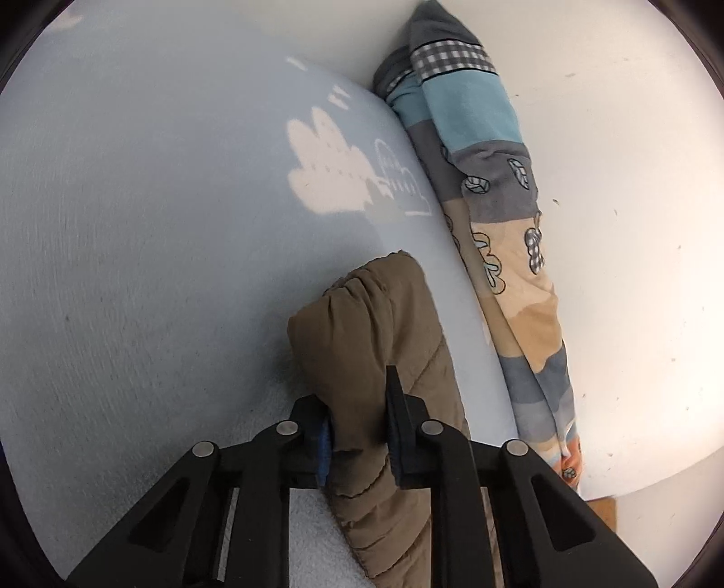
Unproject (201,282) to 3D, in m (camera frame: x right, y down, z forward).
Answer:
(-0.058, -0.007, 0.091)

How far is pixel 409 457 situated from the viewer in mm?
66

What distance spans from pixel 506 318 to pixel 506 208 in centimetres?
17.4

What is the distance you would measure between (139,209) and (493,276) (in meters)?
0.415

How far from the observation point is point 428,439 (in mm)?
69

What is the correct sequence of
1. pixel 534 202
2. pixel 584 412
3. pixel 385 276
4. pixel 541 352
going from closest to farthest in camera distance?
pixel 385 276
pixel 534 202
pixel 541 352
pixel 584 412

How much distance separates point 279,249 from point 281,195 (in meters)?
0.034

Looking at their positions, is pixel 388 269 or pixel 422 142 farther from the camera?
pixel 422 142

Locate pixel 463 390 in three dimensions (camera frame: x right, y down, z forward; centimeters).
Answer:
(10.8, 9.3, 26.9)

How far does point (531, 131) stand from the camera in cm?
61.8

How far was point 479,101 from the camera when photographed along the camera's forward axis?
28.5cm

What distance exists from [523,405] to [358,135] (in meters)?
0.518

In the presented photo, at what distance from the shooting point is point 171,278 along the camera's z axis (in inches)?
3.19

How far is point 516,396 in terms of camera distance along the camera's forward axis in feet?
1.448

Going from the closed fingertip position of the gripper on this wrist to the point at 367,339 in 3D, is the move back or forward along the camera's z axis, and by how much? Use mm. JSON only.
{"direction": "back", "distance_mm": 29}

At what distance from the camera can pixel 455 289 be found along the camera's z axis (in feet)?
1.118

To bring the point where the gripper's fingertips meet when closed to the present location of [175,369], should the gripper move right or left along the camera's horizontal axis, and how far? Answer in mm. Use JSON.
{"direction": "left", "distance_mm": 60}

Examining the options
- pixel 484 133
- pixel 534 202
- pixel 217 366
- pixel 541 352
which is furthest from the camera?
pixel 541 352

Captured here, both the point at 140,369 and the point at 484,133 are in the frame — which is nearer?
the point at 140,369

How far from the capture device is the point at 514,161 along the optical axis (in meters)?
0.308

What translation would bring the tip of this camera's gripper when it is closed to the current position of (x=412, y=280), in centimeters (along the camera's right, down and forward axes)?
(2.9, -4.6, 2.1)

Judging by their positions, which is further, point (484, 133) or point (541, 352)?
point (541, 352)

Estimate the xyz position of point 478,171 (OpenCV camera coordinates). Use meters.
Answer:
(0.158, -0.174, 0.321)

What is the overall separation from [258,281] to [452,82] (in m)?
0.378

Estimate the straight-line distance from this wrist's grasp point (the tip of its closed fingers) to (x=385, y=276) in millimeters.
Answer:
48

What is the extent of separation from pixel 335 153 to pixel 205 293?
0.536 feet

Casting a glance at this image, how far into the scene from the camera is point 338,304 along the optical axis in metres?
0.100
